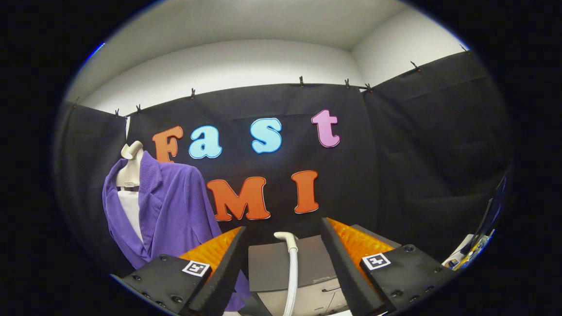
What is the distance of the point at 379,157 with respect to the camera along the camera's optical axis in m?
1.083

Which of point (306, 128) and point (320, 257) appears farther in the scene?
point (306, 128)

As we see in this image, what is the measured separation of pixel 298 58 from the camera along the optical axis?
1330mm

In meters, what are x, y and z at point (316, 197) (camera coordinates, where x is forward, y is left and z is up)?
(1.016, -0.240, -0.301)

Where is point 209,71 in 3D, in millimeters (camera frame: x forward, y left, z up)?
(1144, 662, 918)

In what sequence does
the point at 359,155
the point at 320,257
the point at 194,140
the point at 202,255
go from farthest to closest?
1. the point at 359,155
2. the point at 194,140
3. the point at 320,257
4. the point at 202,255

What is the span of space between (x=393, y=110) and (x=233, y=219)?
1474 mm

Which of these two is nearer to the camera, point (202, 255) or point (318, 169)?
point (202, 255)

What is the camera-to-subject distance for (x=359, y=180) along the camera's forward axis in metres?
1.060

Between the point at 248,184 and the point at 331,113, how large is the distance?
830mm

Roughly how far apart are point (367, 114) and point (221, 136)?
46.30 inches

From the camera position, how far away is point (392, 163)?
3.185ft

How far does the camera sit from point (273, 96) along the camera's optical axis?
3.554 ft

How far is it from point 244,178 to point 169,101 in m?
0.963

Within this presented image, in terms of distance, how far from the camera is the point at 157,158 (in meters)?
0.903

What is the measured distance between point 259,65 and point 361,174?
139.7 centimetres

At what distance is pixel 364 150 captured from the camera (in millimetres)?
1103

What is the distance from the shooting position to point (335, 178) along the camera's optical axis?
104.9cm

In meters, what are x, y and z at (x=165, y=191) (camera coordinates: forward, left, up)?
(0.294, 0.273, -0.086)

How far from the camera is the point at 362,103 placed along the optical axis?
3.892 ft

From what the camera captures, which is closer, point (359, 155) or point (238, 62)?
point (359, 155)

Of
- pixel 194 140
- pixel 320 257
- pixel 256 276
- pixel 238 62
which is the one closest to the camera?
pixel 256 276

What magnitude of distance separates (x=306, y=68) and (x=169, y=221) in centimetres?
165.1
